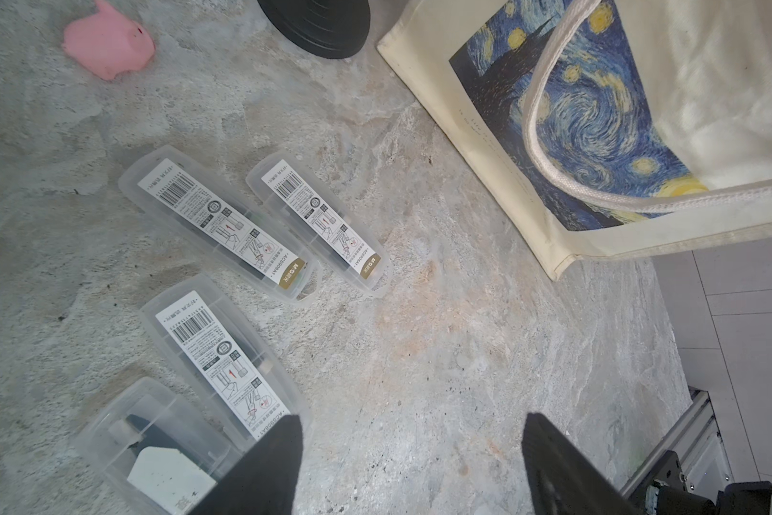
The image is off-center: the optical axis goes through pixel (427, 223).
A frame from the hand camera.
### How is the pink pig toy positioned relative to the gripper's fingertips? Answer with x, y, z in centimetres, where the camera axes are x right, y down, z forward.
(-19.3, -16.8, 10.6)

